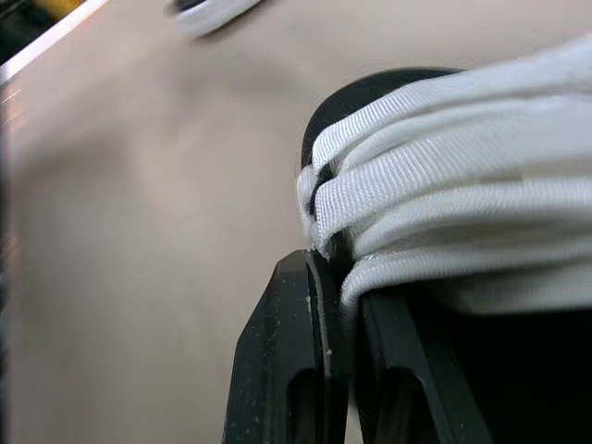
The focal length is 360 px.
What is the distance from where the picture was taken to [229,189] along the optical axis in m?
0.205

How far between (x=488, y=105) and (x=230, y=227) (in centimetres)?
14.1

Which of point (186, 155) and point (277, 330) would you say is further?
point (186, 155)

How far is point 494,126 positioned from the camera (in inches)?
2.55

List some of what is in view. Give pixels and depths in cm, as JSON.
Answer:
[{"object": "strap", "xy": [443, 186], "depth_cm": 5.9}]

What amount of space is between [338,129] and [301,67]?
0.589 ft

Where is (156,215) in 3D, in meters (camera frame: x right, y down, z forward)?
(-0.085, -0.004, 0.220)

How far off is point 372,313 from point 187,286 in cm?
13.6

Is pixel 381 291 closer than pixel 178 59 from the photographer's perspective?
Yes

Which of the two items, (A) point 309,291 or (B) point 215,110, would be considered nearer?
(A) point 309,291

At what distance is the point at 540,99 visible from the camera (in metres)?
0.070

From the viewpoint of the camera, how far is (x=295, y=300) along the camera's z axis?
0.065 m

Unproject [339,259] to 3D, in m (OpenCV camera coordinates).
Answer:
(0.009, 0.008, 0.073)

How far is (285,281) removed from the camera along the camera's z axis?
6.9 centimetres

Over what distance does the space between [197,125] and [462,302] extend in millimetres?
232

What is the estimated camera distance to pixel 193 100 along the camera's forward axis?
10.98 inches

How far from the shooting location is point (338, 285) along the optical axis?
71 mm

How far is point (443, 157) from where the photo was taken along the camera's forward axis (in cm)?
6.1
